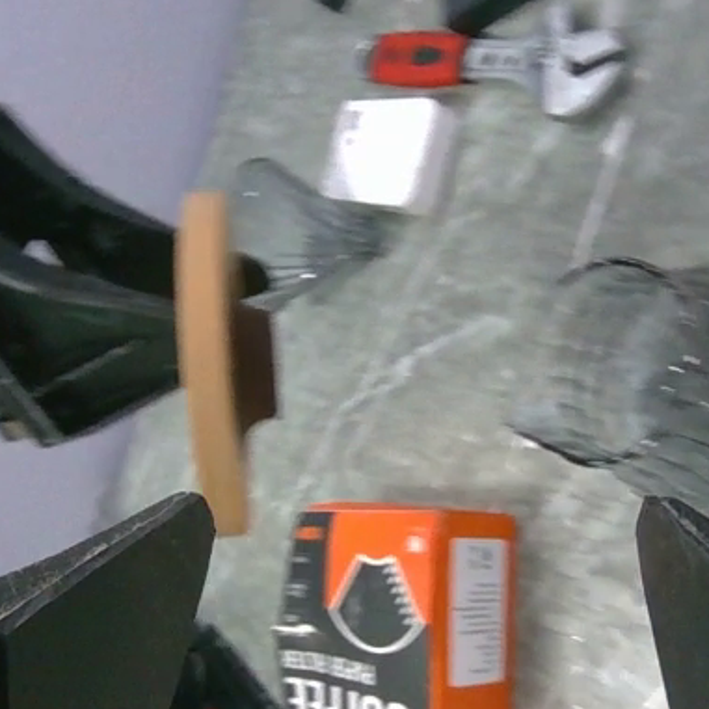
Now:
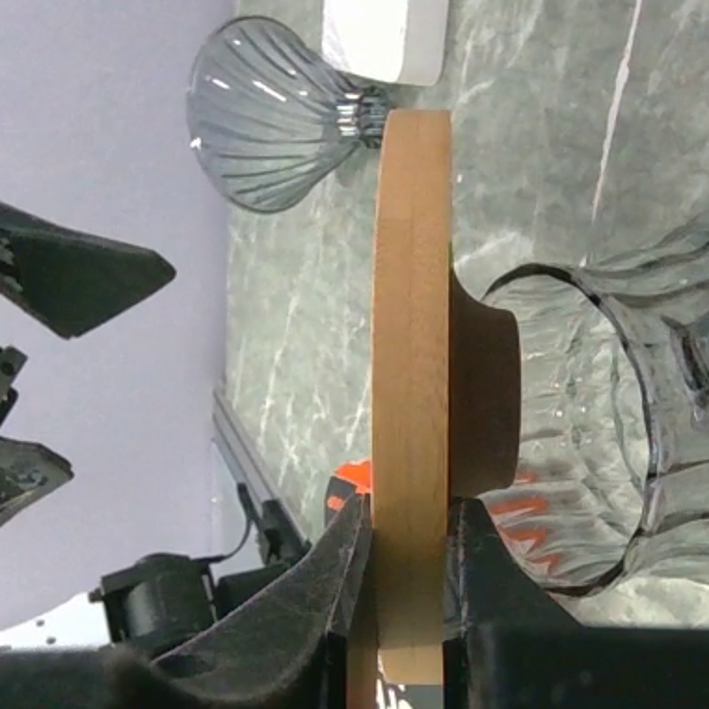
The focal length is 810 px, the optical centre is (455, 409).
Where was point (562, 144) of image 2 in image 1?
[544, 253]
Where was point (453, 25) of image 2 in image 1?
[450, 174]
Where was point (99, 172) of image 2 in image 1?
hidden
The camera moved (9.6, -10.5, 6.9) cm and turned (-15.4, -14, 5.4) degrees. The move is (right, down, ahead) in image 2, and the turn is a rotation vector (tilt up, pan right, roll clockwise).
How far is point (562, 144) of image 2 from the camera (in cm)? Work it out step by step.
Same point in image 1: (544, 253)
Lens distortion: small
Without the rotation = (544, 253) rotated by (15.4, 14, -5.4) degrees = (746, -30)
Shift in x = 746 - 562 = 184 px
Pixels from centre = 746 - 455 = 291 px
Depth = (focal length * move right - pixels from centre * move ahead) / shift = (810 * 9.6 - 291 * 6.9) / 184 = (7776 - 2007.9) / 184 = 5768.1 / 184 = 31.3 cm
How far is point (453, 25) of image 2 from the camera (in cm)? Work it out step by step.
Same point in image 1: (450, 174)
Lens distortion: small
Without the rotation = (450, 174) rotated by (15.4, 14, -5.4) degrees = (628, -109)
Shift in x = 628 - 453 = 175 px
Pixels from centre = 628 - 455 = 173 px
Depth = (focal length * move right - pixels from centre * move ahead) / shift = (810 * 9.6 - 173 * 6.9) / 175 = (7776 - 1193.7) / 175 = 6582.3 / 175 = 37.6 cm
